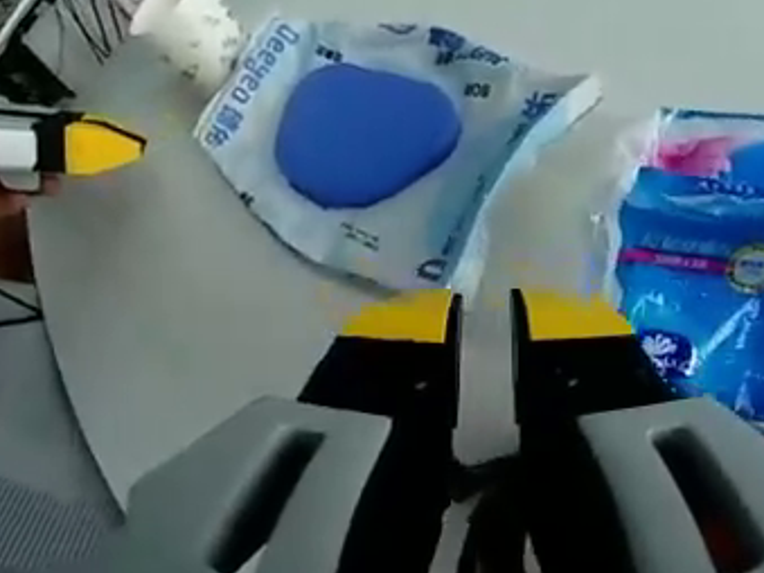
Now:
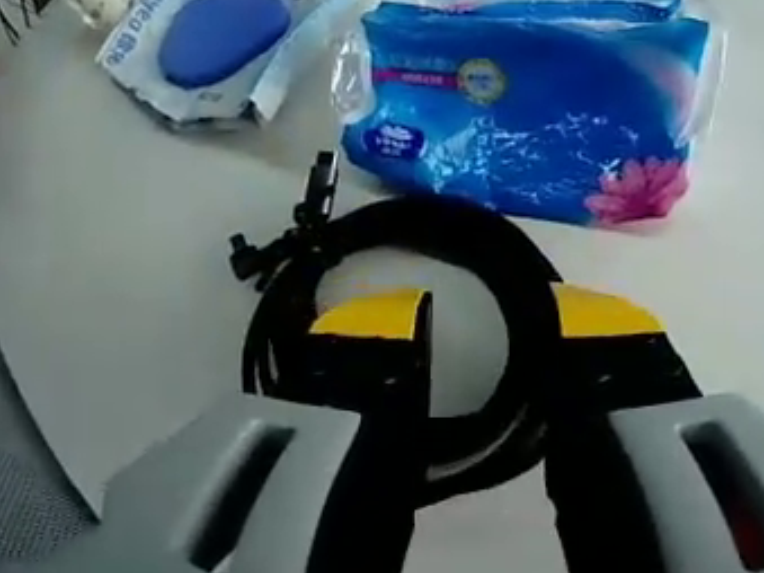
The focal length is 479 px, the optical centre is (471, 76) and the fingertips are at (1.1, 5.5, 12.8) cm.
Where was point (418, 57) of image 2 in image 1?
[681, 239]
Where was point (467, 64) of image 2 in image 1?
[743, 250]
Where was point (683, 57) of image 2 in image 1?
out of view
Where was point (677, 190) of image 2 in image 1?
out of view
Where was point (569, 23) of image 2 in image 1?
out of view
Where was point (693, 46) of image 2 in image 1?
out of view
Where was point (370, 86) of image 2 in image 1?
[615, 271]
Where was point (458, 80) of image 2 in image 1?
[727, 265]
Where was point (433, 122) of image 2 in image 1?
[696, 319]
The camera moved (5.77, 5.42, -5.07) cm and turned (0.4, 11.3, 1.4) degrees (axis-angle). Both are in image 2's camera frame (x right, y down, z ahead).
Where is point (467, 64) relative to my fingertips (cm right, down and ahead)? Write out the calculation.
Same point in image 1: (743, 250)
Lens distortion: too large to triangulate
Depth ≈ 18.0 cm
Right of the camera = (x − centre x) × depth / focal length = (467 − 471) × 18.0 / 479 = -0.2 cm
Down from the camera = (y − centre y) × depth / focal length = (64 − 76) × 18.0 / 479 = -0.5 cm
Offset = (right, down, depth) − fingertips = (-0.2, -0.5, 18.0) − (1.1, 5.5, 12.8) = (-1.3, -6.0, 5.2) cm
Between the fingers? no
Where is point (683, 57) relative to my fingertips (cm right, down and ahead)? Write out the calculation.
Same point in image 1: out of view, so can't triangulate
Depth ≈ 14.8 cm
Right of the camera ≈ 7.1 cm
Down from the camera ≈ -0.6 cm
Offset = (right, down, depth) − fingertips = (7.1, -0.6, 14.8) − (1.1, 5.5, 12.8) = (6.0, -6.1, 2.0) cm
Between the fingers? no
